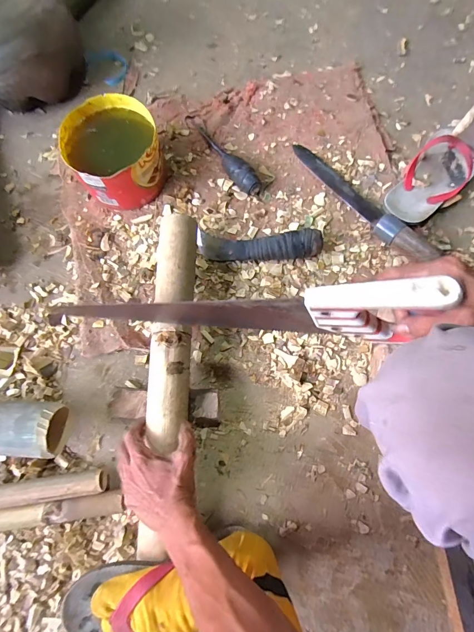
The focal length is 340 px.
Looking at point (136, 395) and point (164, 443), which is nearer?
point (164, 443)

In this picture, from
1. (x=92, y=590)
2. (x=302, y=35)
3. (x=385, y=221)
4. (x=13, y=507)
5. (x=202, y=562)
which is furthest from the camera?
(x=302, y=35)

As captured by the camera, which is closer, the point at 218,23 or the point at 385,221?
the point at 385,221

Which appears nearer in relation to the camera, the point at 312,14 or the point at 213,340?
the point at 213,340

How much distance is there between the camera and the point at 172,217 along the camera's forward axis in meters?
0.499

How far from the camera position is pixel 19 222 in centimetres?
59.8

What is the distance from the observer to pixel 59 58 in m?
0.597

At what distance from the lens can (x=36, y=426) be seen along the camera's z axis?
411 mm

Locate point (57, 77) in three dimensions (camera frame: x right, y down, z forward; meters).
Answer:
(-0.326, -0.433, 0.618)

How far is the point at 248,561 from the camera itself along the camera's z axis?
37.4cm

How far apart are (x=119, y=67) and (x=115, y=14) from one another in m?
0.149

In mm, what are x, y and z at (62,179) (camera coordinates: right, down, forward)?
(-314, -244, 611)

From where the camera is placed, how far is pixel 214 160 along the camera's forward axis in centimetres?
61.3

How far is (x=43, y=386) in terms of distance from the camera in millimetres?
511

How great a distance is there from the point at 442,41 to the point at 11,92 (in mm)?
798

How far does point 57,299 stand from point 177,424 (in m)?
0.294

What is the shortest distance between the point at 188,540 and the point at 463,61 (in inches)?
35.04

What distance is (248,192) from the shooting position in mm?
578

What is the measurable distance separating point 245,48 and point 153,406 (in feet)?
2.325

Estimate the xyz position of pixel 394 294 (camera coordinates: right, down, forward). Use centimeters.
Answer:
(13.4, -1.9, 29.0)

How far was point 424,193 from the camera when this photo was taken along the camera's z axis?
556 millimetres

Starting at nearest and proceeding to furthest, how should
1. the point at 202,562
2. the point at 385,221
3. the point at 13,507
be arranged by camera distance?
the point at 202,562 → the point at 13,507 → the point at 385,221

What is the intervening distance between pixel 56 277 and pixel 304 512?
52.6 centimetres
